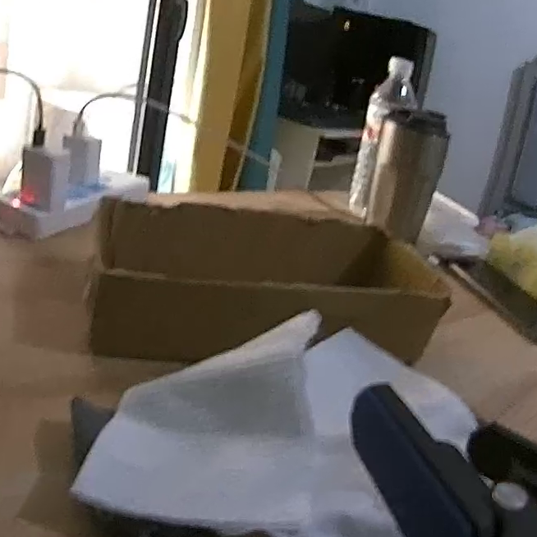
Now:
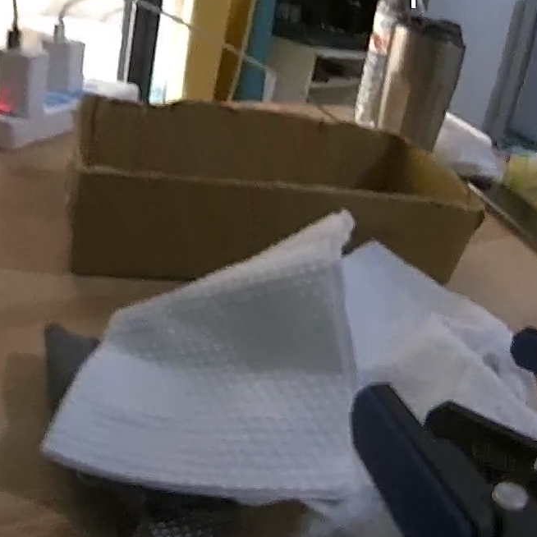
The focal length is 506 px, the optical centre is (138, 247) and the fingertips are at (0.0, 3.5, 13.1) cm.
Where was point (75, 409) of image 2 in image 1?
[95, 463]
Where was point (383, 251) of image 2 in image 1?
[356, 337]
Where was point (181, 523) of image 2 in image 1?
out of view
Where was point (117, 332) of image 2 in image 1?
[129, 404]
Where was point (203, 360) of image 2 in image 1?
[196, 426]
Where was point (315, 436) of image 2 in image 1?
[279, 483]
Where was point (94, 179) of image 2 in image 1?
[110, 279]
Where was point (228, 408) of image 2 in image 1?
[214, 462]
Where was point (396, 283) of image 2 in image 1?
[365, 364]
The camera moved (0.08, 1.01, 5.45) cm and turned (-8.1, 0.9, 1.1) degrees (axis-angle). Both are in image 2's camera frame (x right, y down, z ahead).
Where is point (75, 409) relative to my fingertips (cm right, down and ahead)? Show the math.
Same point in image 1: (95, 463)
Lens distortion: too large to triangulate
Depth ≈ 16.4 cm
Right of the camera ≈ -2.2 cm
Down from the camera ≈ 5.5 cm
Offset = (right, down, depth) − fingertips = (-2.2, 5.5, 16.4) − (0.0, 3.5, 13.1) = (-2.2, 2.0, 3.3) cm
Would closing now pinch that exact spot? no
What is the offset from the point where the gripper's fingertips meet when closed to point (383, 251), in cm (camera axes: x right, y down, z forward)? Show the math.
Same point in image 1: (356, 337)
Lens distortion: too large to triangulate
Depth ≈ 25.3 cm
Right of the camera ≈ 13.4 cm
Down from the camera ≈ 0.2 cm
Offset = (right, down, depth) − fingertips = (13.4, 0.2, 25.3) − (0.0, 3.5, 13.1) = (13.4, -3.3, 12.2) cm
Would closing now pinch that exact spot? no
